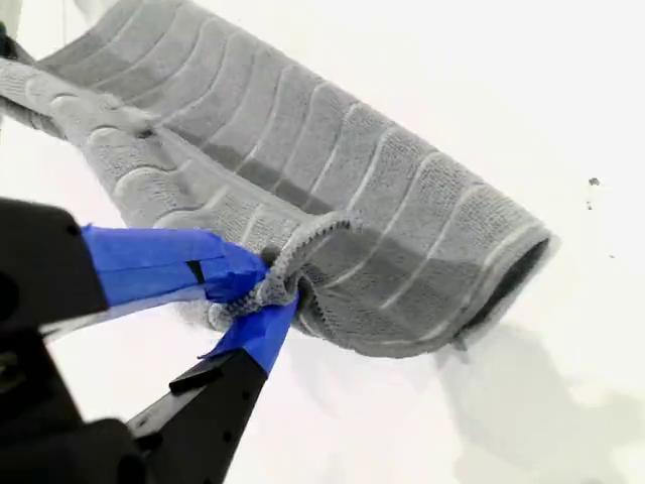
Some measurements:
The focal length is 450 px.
[request] Can you see the towel?
[reply] Yep
